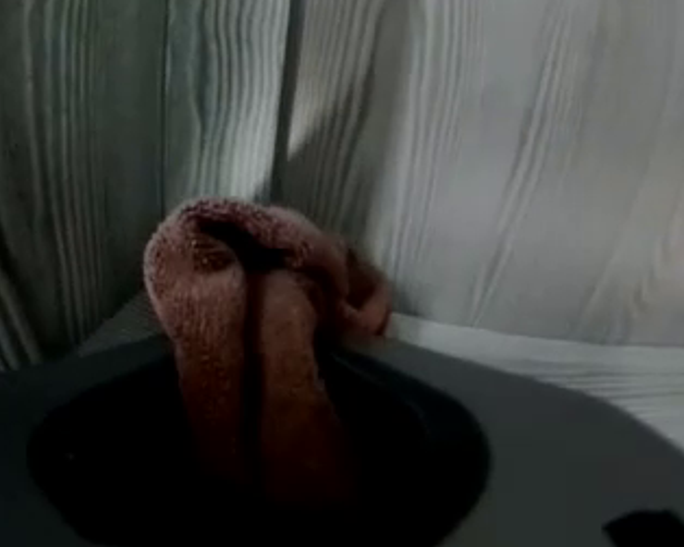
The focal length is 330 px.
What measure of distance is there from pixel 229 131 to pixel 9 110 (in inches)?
3.39

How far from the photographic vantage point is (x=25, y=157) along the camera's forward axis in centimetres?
6.1

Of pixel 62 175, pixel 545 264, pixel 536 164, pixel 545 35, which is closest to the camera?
pixel 62 175

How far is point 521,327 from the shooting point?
0.179 meters

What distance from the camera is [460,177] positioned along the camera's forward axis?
13.9 centimetres

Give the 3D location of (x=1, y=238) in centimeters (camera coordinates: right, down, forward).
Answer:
(-9.4, -0.2, 6.3)

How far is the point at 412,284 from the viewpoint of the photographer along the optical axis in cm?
17.0

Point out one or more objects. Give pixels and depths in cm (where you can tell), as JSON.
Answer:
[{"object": "grey wood-grain shelf", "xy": [515, 59], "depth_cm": 11.1}, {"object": "reddish-brown cloth", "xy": [210, 308]}]

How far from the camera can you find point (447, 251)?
16.0 centimetres

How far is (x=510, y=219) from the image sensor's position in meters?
0.148

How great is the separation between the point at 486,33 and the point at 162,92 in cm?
13.6

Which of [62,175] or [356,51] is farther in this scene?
[356,51]

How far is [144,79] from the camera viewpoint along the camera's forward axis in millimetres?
95

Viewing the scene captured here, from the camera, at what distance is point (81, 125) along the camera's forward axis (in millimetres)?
76

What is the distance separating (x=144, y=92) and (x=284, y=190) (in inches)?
2.98

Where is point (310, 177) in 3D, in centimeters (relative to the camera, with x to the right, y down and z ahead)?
(-1.3, -4.2, 14.3)

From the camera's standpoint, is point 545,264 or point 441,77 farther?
point 545,264

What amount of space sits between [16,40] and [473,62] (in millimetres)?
156
